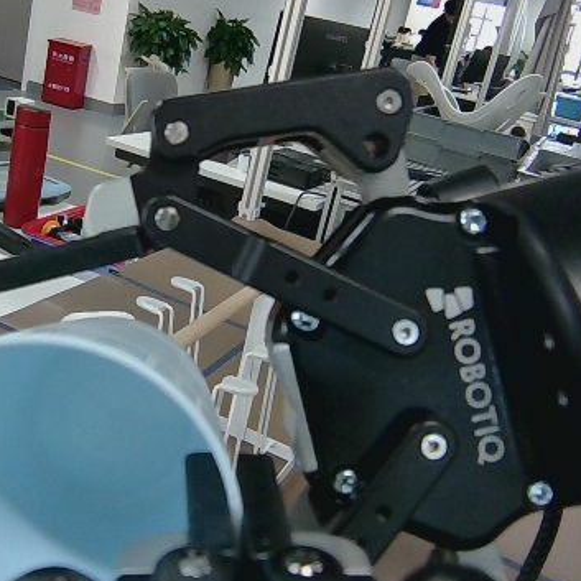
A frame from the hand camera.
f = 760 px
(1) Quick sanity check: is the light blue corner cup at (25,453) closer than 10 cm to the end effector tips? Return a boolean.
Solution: true
